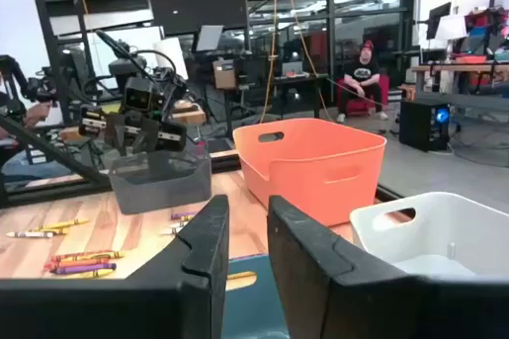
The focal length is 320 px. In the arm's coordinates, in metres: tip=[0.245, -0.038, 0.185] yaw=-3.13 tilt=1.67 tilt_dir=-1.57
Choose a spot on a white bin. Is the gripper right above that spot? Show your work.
White bin: at (464, 239)
Spot straight below the gripper: below the picture
Error right in the picture ≈ 0.246 m
Error up in the picture ≈ 0.221 m
Picture right, in the arm's axes = (cos(yaw), sin(yaw)) = (cos(-3.13), sin(-3.13)) = (-1.000, -0.012)
Picture up, in the arm's axes = (-sin(yaw), cos(yaw)) = (0.012, -1.000)
Move = error right × picture right + error up × picture up = 0.246 × (-1.000, -0.012) + 0.221 × (0.012, -1.000) = (-0.243, -0.224) m
Goal = tip + move = (0.245, -0.038) + (-0.243, -0.224) = (0.002, -0.262) m
Distance to move = √((-0.243)² + (-0.224)²) = 0.330 m
Lined up (within 0.02 m)? 0.330 ≥ 0.02, so no
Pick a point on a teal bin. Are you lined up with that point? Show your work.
Teal bin: at (252, 310)
Spot straight below the gripper: below the picture
Error right in the picture ≈ 0.001 m
Error up in the picture ≈ 0.149 m
Picture right, in the arm's axes = (cos(yaw), sin(yaw)) = (cos(-3.13), sin(-3.13)) = (-1.000, -0.012)
Picture up, in the arm's axes = (-sin(yaw), cos(yaw)) = (0.012, -1.000)
Move = error right × picture right + error up × picture up = 0.001 × (-1.000, -0.012) + 0.149 × (0.012, -1.000) = (0.001, -0.149) m
Goal = tip + move = (0.245, -0.038) + (0.001, -0.149) = (0.246, -0.187) m
Distance to move = √(0.001² + (-0.149)²) = 0.149 m
Lined up (within 0.02 m)? 0.149 ≥ 0.02, so no
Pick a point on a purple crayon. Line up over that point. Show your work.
Purple crayon: at (68, 270)
Spot straight below the gripper: below the picture
Error right in the picture ≈ -0.242 m
Error up in the picture ≈ 0.282 m
Picture right, in the arm's axes = (cos(yaw), sin(yaw)) = (cos(-3.13), sin(-3.13)) = (-1.000, -0.012)
Picture up, in the arm's axes = (-sin(yaw), cos(yaw)) = (0.012, -1.000)
Move = error right × picture right + error up × picture up = -0.242 × (-1.000, -0.012) + 0.282 × (0.012, -1.000) = (0.245, -0.279) m
Goal = tip + move = (0.245, -0.038) + (0.245, -0.279) = (0.490, -0.317) m
Distance to move = √(0.245² + (-0.279)²) = 0.371 m
Lined up before the move (within 0.02 m)? 0.371 ≥ 0.02, so no
